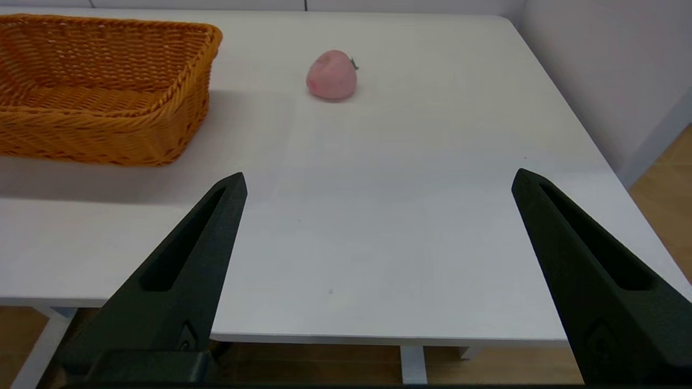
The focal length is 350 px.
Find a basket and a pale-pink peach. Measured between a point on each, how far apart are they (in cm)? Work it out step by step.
Basket: pixel (104, 77), depth: about 41.9 cm
Pale-pink peach: pixel (332, 79), depth: about 39.5 cm
Gap across the image: about 28.4 cm
Depth gap = 41.9 - 39.5 = 2.4 cm
Distance = sqrt(gap across the image^2 + depth gap^2) = sqrt(28.4^2 + 2.4^2) = 28.5 cm
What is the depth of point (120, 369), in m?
0.059
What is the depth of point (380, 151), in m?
0.354
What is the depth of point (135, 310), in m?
0.072
